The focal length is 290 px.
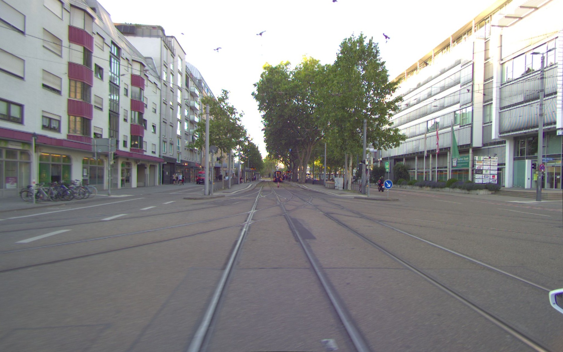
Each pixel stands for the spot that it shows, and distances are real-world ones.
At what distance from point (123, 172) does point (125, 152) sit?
2.89 m

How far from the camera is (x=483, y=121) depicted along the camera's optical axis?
44.8 m

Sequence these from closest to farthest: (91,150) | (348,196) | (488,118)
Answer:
(348,196) → (91,150) → (488,118)

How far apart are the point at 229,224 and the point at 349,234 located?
3.75 meters

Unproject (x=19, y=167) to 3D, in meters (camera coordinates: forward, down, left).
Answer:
(19.29, -0.70, 17.66)

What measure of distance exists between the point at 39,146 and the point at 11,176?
2.63 metres

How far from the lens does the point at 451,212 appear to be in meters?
13.8

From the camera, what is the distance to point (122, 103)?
31833 millimetres

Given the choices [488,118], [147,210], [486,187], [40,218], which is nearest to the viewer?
[40,218]

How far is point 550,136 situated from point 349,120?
26.7m

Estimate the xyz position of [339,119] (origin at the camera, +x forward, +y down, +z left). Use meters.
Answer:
(29.30, -5.69, -5.69)

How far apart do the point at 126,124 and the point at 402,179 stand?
43.9 meters

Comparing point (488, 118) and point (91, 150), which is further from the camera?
point (488, 118)

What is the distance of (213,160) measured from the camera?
74.6 feet

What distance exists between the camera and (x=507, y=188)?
1302 inches

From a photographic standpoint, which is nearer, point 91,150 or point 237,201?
point 237,201

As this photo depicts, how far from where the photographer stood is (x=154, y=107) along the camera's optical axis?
135ft

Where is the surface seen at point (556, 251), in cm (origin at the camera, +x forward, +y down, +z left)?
(640, 157, -604)

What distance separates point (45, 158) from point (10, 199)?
6.25 meters

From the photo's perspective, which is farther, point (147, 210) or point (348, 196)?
point (348, 196)

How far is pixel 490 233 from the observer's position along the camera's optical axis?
8.50 m

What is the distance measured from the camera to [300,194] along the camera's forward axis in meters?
24.2

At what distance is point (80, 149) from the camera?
968 inches
